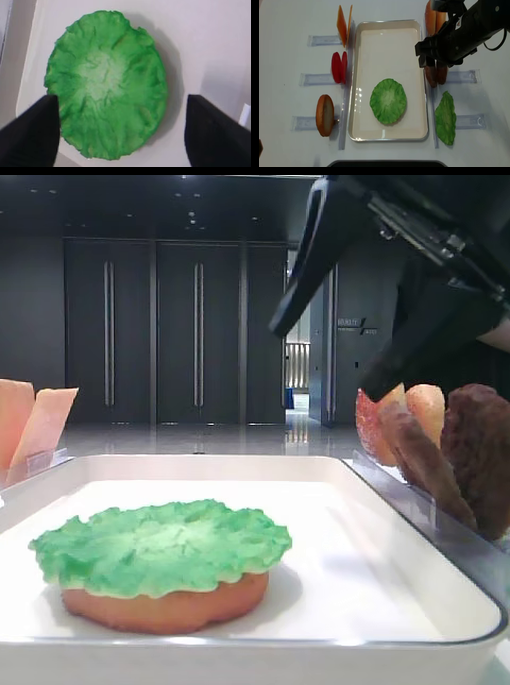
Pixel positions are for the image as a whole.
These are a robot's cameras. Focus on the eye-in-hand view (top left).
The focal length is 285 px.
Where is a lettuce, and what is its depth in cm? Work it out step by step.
Position in the image: (106, 84)
Edges: (84, 15), (130, 153)
Span in the image = √((130 - 84)² + (153 - 15)²) = 145 px
Physical span ≈ 11.6 cm
Distance from the camera = focal length × physical span / span in the image = 285 × 11.6 / 145 = 22.8 cm
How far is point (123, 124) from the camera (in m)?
0.212
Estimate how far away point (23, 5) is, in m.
0.298
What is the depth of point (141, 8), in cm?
24.0
